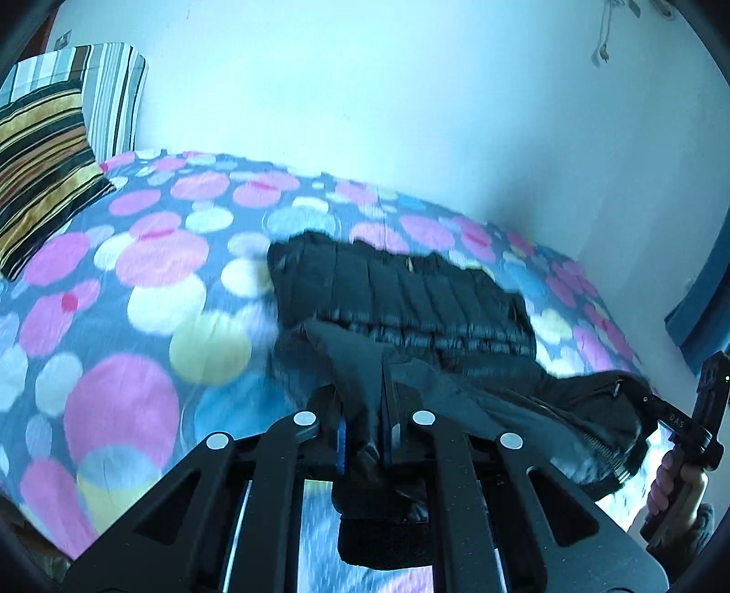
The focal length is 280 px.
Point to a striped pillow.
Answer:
(41,169)

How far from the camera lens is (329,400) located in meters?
0.091

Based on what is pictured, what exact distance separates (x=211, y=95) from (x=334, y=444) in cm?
98.8

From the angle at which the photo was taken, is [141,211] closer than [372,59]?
Yes

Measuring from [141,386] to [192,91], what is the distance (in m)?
0.901

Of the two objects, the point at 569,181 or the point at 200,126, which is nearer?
the point at 200,126

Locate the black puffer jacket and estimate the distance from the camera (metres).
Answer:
[411, 297], 0.383 metres

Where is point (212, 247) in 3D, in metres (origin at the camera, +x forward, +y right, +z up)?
(0.421, -0.258, 0.079)

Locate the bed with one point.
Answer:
[137,283]

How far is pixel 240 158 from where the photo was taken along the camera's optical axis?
2.454 feet

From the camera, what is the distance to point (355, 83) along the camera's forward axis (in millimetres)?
645

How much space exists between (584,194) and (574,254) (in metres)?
0.294

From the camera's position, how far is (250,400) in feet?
0.824

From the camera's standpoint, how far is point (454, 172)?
0.823 metres

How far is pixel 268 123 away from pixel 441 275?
0.692 m

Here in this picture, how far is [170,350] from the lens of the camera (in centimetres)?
25.9

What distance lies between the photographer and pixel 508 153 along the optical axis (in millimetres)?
770

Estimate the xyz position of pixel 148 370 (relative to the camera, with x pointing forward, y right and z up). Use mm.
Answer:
(229, -233, -81)

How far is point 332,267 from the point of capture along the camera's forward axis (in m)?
0.375

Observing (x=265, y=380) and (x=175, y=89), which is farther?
(x=175, y=89)
